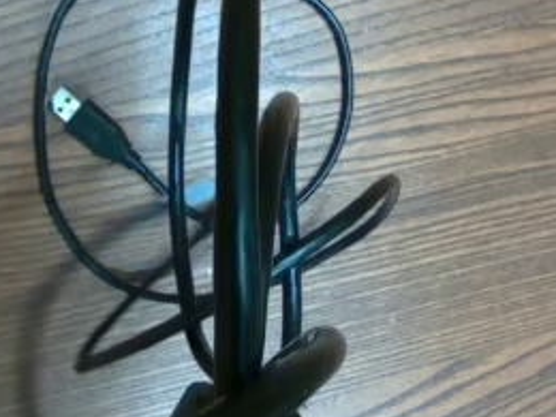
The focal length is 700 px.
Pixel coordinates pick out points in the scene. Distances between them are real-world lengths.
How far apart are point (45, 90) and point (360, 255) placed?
0.170 metres

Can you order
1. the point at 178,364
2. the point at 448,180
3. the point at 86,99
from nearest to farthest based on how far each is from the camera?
the point at 86,99
the point at 178,364
the point at 448,180

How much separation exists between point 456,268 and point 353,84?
109 mm

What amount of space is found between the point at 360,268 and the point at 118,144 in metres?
0.134

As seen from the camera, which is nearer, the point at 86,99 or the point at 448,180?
the point at 86,99

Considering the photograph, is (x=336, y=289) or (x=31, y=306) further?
(x=336, y=289)

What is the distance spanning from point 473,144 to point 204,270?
151 mm

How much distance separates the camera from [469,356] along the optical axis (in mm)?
372

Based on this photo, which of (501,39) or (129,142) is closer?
(129,142)

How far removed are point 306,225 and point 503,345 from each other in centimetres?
12.8

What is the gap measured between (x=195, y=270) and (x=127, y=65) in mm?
101

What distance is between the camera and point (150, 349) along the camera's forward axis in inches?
13.06

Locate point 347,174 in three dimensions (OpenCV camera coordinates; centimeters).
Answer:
(3.4, -1.7, 34.4)

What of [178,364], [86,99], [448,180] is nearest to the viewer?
[86,99]

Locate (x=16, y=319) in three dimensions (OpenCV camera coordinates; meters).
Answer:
(-0.120, 0.051, 0.316)

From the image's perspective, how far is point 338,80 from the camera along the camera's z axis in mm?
338

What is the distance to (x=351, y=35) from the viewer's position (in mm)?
336

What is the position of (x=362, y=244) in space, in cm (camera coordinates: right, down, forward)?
(4.2, 1.8, 35.1)

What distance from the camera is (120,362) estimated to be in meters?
0.329

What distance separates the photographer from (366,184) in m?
0.347

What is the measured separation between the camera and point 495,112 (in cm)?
35.9

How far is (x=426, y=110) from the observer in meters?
0.350

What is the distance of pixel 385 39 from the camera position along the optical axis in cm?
34.1
